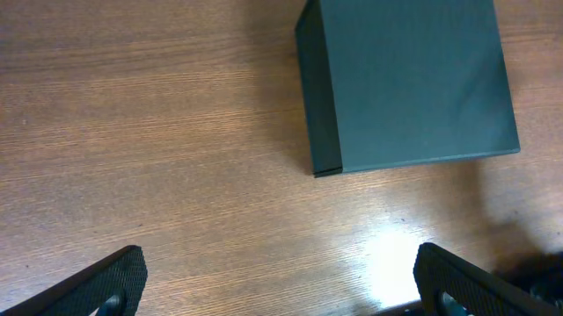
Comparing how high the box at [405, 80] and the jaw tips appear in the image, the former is higher.
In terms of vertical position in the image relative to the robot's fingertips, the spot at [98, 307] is further down.
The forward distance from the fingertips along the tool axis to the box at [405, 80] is 20.9cm.
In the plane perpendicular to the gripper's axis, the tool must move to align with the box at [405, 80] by 11.9cm to the right and 1.9cm up.
